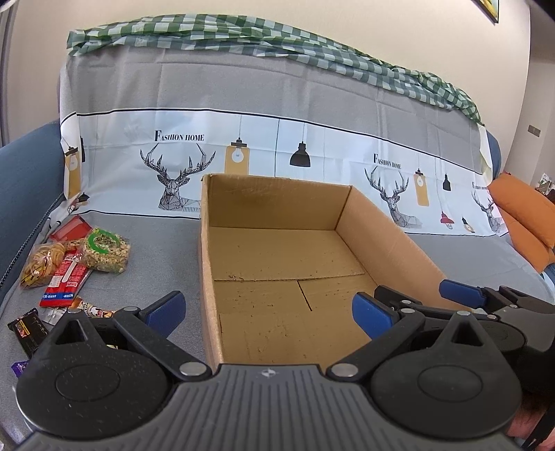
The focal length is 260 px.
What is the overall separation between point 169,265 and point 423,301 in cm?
38.9

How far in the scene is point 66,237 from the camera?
1.168 feet

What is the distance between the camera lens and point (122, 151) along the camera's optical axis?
541 mm

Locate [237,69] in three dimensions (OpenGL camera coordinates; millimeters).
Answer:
(-85, 416, -561)

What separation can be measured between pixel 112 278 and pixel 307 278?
11.99 inches

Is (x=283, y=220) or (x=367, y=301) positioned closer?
(x=367, y=301)

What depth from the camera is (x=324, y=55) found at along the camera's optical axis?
0.592 meters

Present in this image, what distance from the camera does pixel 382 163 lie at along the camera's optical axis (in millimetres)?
731

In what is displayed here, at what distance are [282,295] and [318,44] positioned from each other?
681 mm

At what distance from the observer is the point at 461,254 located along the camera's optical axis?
2.027 ft

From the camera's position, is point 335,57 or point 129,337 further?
point 335,57

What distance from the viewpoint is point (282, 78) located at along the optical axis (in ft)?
1.966

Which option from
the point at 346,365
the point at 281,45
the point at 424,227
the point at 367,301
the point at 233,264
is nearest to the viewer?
the point at 346,365

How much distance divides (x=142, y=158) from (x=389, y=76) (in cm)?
79.3

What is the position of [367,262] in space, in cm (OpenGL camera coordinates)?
(17.2, -5.3, -43.2)

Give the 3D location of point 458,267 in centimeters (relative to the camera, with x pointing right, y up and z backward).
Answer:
(50.5, -9.3, -55.4)

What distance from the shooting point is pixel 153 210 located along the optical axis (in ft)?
1.681

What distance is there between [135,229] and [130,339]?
0.432 m

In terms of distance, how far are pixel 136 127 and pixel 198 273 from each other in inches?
16.45

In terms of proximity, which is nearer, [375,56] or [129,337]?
[129,337]

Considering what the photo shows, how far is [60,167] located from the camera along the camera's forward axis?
40.8 centimetres

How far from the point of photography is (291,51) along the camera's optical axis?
0.569 meters

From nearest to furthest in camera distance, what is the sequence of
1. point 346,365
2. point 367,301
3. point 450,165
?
1. point 346,365
2. point 367,301
3. point 450,165
